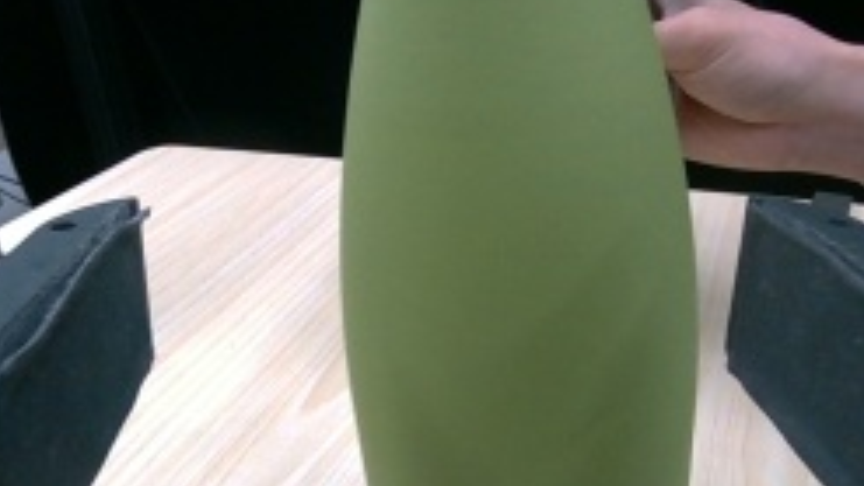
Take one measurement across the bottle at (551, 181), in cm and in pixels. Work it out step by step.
True span ~ 5.6 cm
Endpoints: (344, 181), (683, 181)
Span in the image = 683 - 344 = 339 px
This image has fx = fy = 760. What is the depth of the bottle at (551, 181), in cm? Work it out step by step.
Distance = focal length * true span / span in the image = 760 * 5.6 / 339 = 12.6 cm
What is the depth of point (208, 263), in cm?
49.6
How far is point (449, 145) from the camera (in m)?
0.113
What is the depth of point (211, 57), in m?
1.546
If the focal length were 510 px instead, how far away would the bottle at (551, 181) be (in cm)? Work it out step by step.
Distance = focal length * true span / span in the image = 510 * 5.6 / 339 = 8.4 cm
